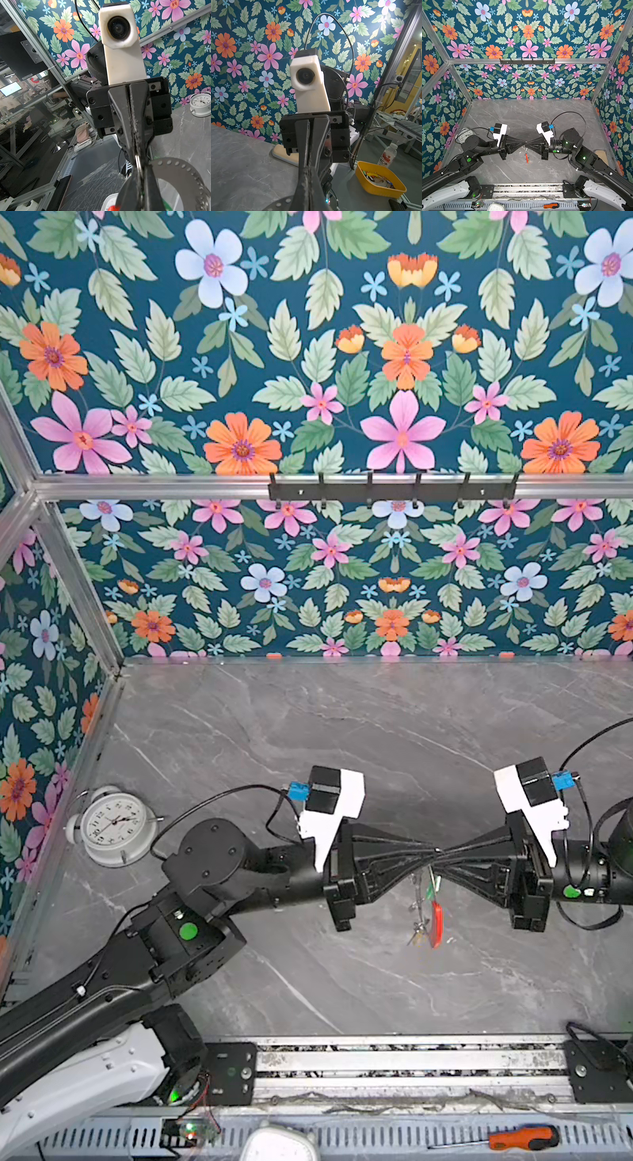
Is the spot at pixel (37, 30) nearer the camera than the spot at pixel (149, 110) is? no
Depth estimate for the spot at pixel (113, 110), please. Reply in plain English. Measured from the camera, the spot at pixel (113, 110) is 140 mm away.
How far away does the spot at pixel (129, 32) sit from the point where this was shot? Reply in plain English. The distance between the lens and the spot at pixel (129, 32) is 132 mm.
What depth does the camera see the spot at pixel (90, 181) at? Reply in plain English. The camera is separated from the spot at pixel (90, 181) by 640 mm.
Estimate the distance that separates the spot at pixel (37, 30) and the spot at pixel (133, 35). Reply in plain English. A string stretched from the spot at pixel (37, 30) to the spot at pixel (133, 35) would measure 678 mm.
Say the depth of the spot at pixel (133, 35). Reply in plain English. Measured from the camera, the spot at pixel (133, 35) is 132 mm away.
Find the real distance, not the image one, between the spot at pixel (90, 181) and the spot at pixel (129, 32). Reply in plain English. A straight line from the spot at pixel (90, 181) to the spot at pixel (129, 32) would be 646 mm long.
